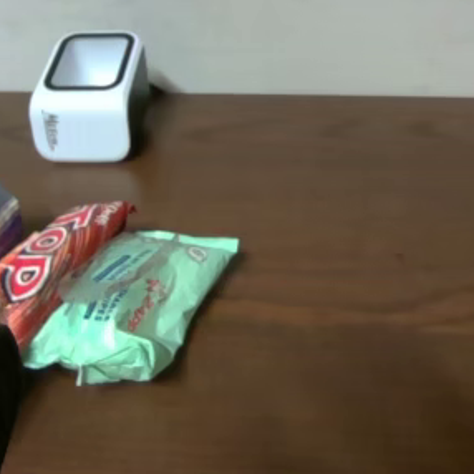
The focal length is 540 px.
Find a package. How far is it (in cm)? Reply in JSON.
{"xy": [111, 335], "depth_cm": 27.3}
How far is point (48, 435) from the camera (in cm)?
26.3
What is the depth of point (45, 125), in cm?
46.0
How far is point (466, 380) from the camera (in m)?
0.284
